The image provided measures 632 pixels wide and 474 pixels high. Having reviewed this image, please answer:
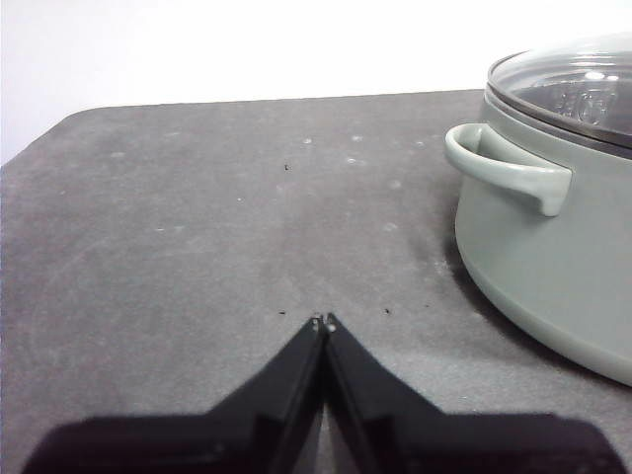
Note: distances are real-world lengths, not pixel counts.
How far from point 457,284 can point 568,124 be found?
151mm

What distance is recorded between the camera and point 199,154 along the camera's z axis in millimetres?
571

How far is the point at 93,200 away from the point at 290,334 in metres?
0.30

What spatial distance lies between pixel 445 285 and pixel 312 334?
0.793ft

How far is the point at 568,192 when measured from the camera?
223mm

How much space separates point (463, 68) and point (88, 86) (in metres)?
0.62

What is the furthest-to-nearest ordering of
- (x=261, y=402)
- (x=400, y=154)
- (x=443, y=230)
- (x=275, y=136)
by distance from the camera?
(x=275, y=136)
(x=400, y=154)
(x=443, y=230)
(x=261, y=402)

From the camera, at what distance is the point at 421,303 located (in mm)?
321

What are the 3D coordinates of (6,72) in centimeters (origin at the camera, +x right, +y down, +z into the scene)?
(-50.5, -26.3, 71.3)

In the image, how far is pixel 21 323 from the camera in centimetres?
31.7

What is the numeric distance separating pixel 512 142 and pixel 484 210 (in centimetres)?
4.9

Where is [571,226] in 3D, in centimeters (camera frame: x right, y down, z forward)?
(12.5, -0.6, 22.8)

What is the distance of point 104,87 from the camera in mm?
740

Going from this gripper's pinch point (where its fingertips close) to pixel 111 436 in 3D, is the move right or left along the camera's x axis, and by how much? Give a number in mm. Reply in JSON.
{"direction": "left", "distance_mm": 25}

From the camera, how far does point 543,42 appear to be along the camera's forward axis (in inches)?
29.32

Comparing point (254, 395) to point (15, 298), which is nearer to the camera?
point (254, 395)

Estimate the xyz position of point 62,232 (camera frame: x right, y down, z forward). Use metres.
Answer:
(-0.243, -0.005, 0.420)

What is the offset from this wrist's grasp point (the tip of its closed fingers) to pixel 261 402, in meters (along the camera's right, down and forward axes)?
(-0.011, 0.003, -0.051)

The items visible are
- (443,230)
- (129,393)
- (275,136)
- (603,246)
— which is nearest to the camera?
(603,246)

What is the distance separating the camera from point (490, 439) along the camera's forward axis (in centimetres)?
5.3

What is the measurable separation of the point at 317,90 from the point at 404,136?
24.0 centimetres

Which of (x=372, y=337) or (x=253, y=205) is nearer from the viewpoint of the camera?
(x=372, y=337)

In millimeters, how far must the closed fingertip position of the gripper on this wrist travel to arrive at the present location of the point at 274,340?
170

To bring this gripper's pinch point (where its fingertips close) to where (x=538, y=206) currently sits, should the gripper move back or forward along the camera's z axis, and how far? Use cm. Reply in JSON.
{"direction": "forward", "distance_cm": 10.5}

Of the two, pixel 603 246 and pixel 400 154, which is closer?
pixel 603 246

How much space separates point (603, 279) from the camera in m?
0.22

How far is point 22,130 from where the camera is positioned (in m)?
0.76
